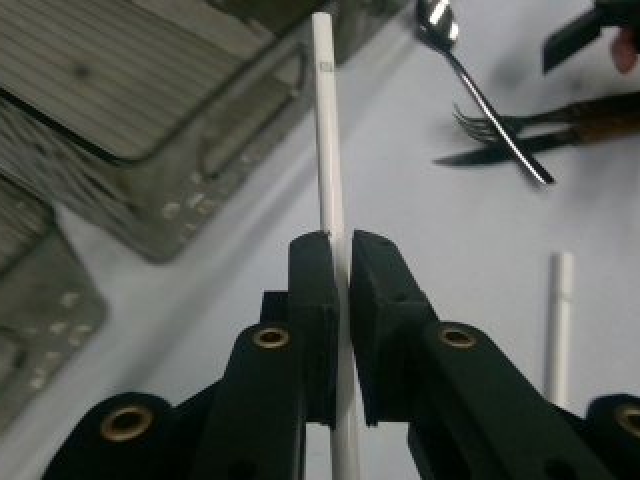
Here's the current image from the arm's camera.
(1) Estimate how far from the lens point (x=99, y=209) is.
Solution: 18.5 centimeters.
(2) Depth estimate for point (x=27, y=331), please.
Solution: 13.9 centimeters, roughly.
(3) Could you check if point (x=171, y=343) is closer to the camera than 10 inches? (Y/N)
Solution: Y
